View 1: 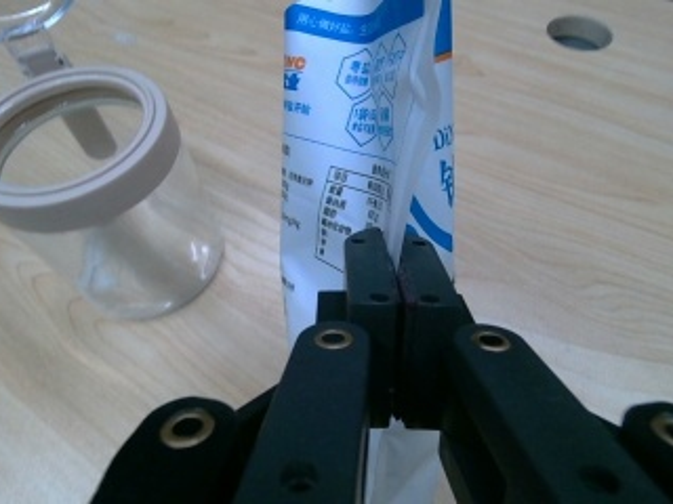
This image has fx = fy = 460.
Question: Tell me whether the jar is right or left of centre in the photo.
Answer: left

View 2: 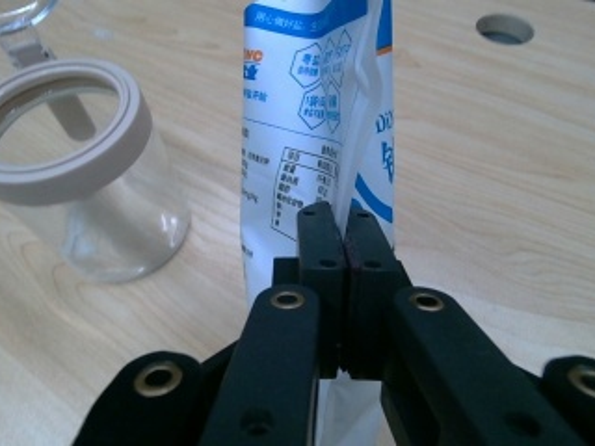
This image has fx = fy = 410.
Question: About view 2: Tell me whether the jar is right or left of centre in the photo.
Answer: left

